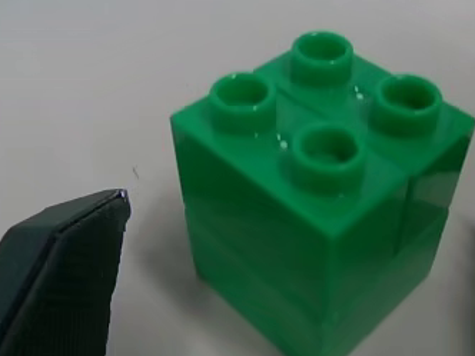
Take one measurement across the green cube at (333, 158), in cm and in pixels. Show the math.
True size ≈ 4.6 cm
Endpoints: (212, 287), (412, 76)
Size in the image = sqrt((412 - 212)^2 + (287 - 76)^2) = 291 px
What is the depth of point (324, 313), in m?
0.071
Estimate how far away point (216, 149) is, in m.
0.072
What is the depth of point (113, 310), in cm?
9.3
